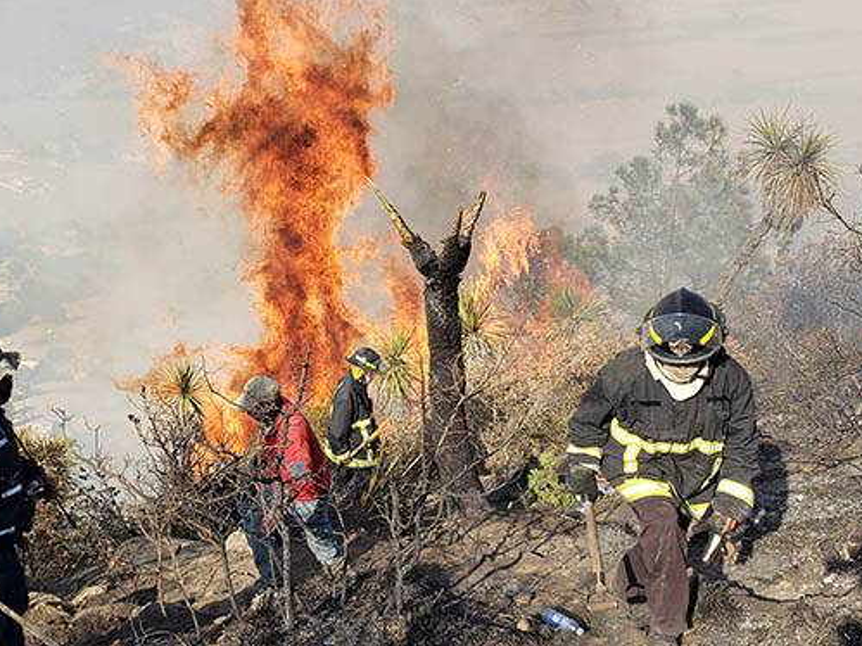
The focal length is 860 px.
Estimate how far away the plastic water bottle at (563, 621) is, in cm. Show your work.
Edges: (539, 613), (587, 629)
Real size ≈ 29.7 cm
Apparent size = √((587 - 539)² + (629 - 613)²) = 51 px
Depth = focal length × real size / apparent size = 860 × 29.7 / 51 = 500.8 cm
